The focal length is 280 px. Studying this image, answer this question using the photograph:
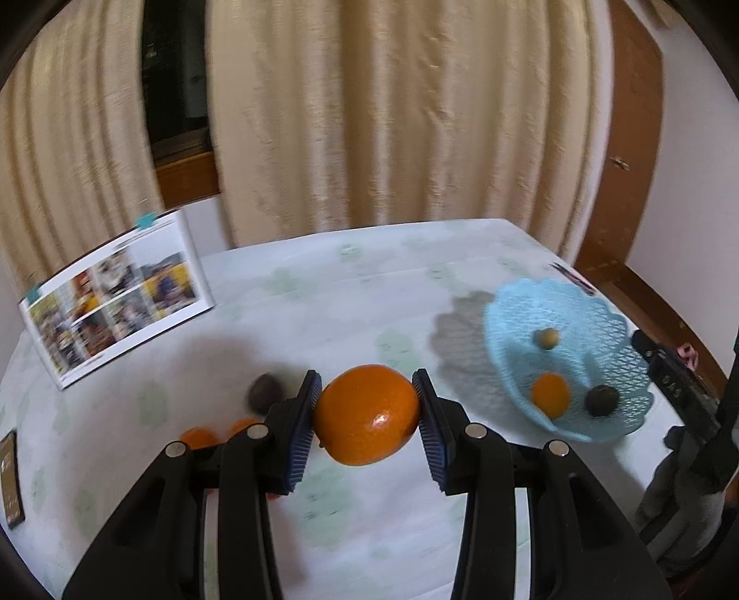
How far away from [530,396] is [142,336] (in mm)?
464

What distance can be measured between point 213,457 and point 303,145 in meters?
0.572

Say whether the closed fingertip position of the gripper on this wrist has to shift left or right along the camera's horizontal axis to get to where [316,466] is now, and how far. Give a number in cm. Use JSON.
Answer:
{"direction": "left", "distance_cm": 4.0}

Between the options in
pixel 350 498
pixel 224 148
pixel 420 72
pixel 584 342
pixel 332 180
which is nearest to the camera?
pixel 350 498

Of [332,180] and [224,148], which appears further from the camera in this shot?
[332,180]

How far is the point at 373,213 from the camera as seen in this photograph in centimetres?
64.4

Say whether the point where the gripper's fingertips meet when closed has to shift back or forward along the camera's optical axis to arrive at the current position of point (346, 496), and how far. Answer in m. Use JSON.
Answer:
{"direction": "forward", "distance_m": 0.049}

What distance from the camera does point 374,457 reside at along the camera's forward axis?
9.0 centimetres

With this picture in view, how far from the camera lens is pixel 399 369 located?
27.5 cm

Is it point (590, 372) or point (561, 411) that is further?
point (590, 372)

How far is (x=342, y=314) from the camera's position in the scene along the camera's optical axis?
33.7cm

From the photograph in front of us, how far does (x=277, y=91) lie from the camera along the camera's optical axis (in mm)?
439

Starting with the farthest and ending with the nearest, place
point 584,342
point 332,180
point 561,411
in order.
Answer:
point 332,180 → point 584,342 → point 561,411

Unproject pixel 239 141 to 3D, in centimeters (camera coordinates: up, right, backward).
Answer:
(34.4, -26.5, -48.2)

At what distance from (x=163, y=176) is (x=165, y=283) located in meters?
0.418

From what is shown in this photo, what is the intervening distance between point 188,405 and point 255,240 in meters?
0.505

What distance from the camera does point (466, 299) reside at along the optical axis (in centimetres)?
35.8

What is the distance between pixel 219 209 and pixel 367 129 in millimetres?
415

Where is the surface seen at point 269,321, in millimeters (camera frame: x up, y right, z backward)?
(-20, -116, -328)

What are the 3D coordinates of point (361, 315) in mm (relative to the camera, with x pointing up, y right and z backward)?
(-13, -5, -335)

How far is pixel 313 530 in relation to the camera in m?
0.156

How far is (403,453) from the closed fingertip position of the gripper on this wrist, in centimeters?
12.0

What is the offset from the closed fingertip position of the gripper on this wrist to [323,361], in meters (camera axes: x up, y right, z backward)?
(-0.023, -0.044, -0.153)

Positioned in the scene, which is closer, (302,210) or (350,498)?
(350,498)

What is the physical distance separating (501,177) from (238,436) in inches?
34.63

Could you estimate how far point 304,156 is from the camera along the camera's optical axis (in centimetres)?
51.5

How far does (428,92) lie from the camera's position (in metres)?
0.505
